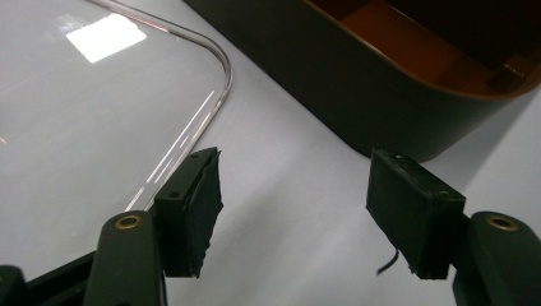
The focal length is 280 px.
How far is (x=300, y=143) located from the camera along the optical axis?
6.35 inches

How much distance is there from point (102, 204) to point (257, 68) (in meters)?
0.122

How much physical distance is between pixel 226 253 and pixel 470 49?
0.702 ft

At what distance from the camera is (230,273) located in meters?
0.126

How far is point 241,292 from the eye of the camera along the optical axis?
0.403ft

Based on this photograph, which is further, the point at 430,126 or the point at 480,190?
the point at 480,190

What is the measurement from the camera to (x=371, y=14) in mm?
214

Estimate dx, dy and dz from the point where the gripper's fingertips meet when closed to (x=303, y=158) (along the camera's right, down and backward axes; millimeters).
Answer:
(8, -3, -44)

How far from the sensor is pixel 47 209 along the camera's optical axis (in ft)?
0.438

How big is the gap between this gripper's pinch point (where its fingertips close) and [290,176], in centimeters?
3.9

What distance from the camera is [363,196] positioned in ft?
0.487

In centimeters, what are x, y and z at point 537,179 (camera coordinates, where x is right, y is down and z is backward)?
(15.9, 1.6, -16.2)

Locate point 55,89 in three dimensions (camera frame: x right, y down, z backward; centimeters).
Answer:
(-13.0, -3.8, -16.7)

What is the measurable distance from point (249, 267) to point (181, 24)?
172 mm

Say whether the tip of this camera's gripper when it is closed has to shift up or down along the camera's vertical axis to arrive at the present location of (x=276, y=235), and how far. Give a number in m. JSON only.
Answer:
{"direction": "down", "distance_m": 0.034}

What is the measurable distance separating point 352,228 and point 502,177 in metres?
0.099

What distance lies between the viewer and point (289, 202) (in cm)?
14.4

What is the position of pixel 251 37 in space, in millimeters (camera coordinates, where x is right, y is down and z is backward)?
(-11, -72, -172)

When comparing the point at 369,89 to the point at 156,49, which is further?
the point at 156,49

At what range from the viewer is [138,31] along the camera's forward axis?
0.639 ft

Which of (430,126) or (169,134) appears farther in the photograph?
(169,134)

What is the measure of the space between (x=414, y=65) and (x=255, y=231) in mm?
156

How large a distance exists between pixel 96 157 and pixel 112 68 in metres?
0.065

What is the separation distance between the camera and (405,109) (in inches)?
4.74

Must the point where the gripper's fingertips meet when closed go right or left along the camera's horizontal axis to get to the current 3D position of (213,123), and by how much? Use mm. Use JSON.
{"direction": "left", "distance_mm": 44}
